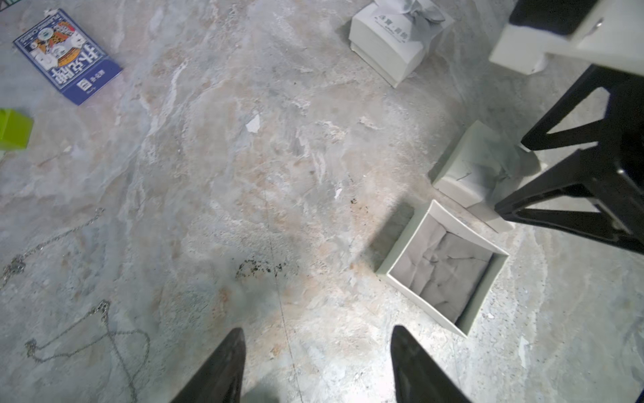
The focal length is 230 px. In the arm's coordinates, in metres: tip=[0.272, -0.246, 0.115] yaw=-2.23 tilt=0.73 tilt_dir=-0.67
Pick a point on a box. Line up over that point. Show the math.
Box: pixel (434, 210)
Where the gripper would land: (317, 300)
Error right in the image ~ 0.104 m
Error up in the image ~ 0.072 m
Image right, in the arm's axes = (cos(yaw), sin(yaw)) = (cos(-2.23), sin(-2.23)) = (-0.612, -0.790)
Image up, in the arm's axes = (-sin(yaw), cos(yaw)) = (0.790, -0.612)
Move = error right * image right + error up * image up = 0.104 * (-0.612, -0.790) + 0.072 * (0.790, -0.612) = (-0.007, -0.126) m
Target = tip + move = (0.272, -0.246) + (-0.007, -0.126) = (0.265, -0.372) m
Distance to move = sqrt((-0.007)**2 + (-0.126)**2) = 0.126 m
Already lined up (within 0.02 m)? 0.126 >= 0.02, so no
